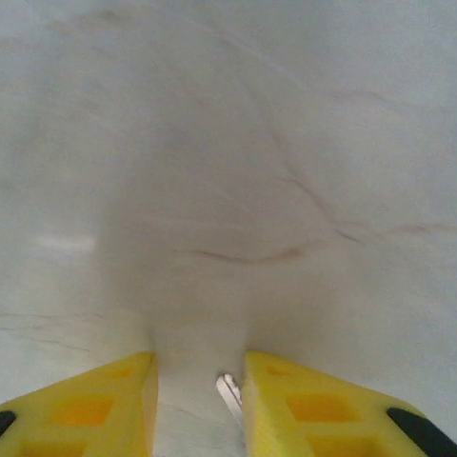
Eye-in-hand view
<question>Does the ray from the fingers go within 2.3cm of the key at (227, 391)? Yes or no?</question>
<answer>Yes</answer>
